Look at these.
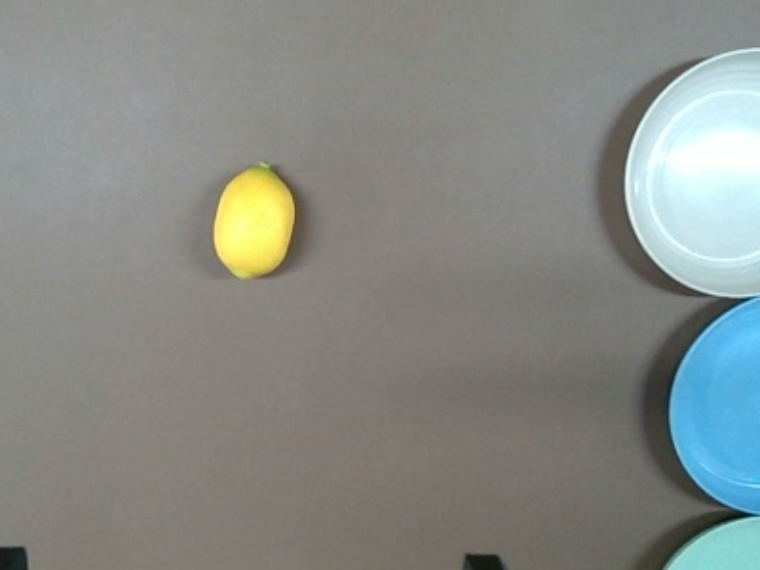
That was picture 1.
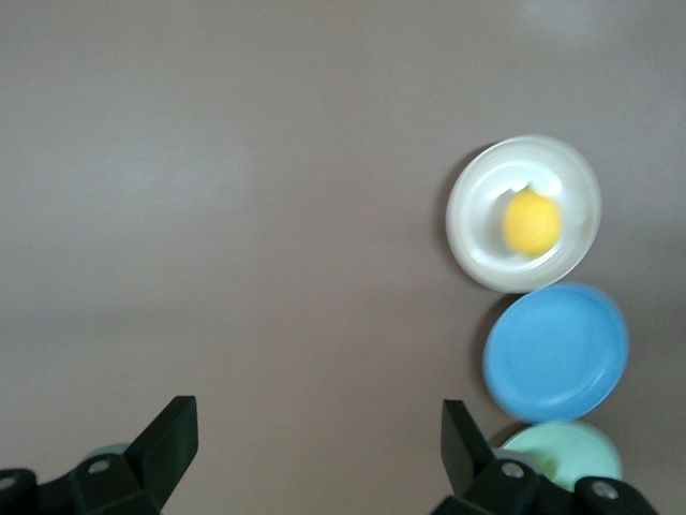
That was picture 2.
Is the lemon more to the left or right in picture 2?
right

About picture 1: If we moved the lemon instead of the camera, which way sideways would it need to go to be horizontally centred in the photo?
right

